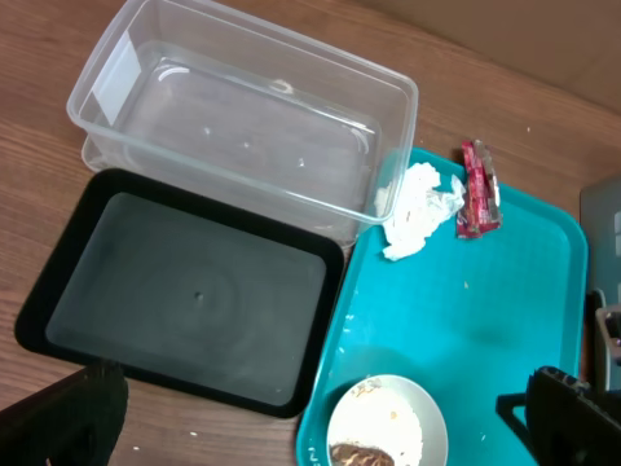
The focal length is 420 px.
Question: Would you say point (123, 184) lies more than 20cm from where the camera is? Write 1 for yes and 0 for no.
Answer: 1

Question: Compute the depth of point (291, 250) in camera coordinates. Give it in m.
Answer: approx. 0.475m

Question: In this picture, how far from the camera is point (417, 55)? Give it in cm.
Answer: approx. 61.3cm

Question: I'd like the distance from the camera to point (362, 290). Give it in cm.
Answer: approx. 47.7cm

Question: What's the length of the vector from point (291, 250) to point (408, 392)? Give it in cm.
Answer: approx. 19.4cm

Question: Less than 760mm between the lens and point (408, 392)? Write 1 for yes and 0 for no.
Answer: 1

